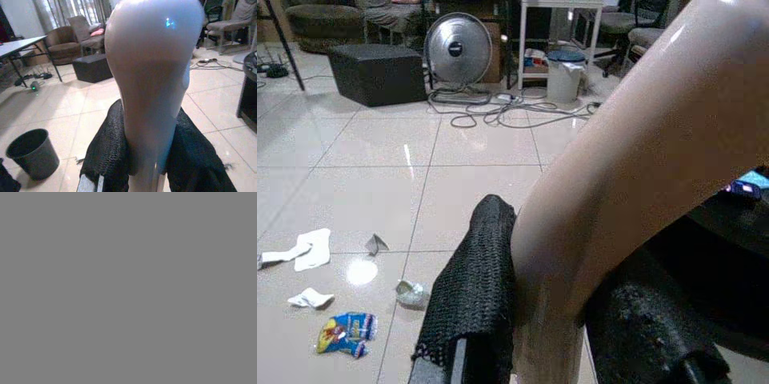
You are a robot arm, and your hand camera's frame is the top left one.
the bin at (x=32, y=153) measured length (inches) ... 12.0
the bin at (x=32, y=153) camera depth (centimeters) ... 87.0
